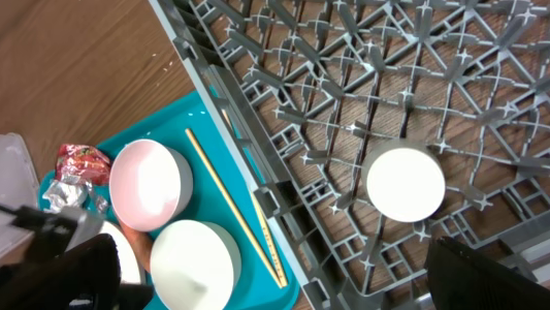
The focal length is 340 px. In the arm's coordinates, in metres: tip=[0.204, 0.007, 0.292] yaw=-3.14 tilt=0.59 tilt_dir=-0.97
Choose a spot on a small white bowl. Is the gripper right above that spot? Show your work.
Small white bowl: at (196, 256)
Going straight down, the gripper lands at: (368, 176)
Gap right in the picture ≈ -0.204 m
Gap up in the picture ≈ -0.106 m
Picture right, in the arm's axes = (cos(yaw), sin(yaw)) = (cos(-3.14), sin(-3.14)) = (-1.000, -0.002)
Picture up, in the arm's axes = (-sin(yaw), cos(yaw)) = (0.002, -1.000)
Move = gap right × picture right + gap up × picture up = -0.204 × (-1.000, -0.002) + (-0.106) × (0.002, -1.000) = (0.204, 0.106) m
Goal = tip + move = (0.204, 0.007) + (0.204, 0.106) = (0.408, 0.113) m
Length of the move = √(0.204² + 0.106²) = 0.230 m
Lined up (within 0.02 m)? 0.230 ≥ 0.02, so no
